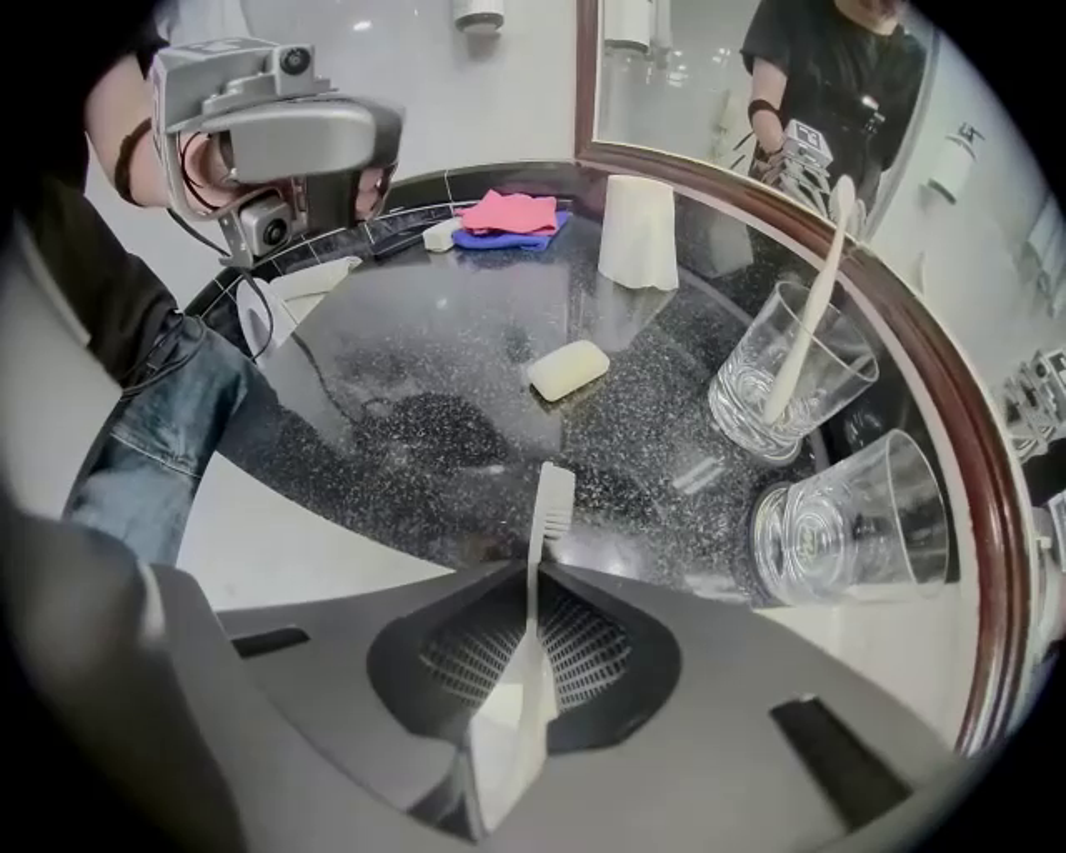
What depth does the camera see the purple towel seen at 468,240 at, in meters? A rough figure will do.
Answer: Roughly 0.29m.
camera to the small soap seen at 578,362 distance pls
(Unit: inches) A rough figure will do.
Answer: Roughly 7in.
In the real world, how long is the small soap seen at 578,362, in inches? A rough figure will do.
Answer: Roughly 2in.
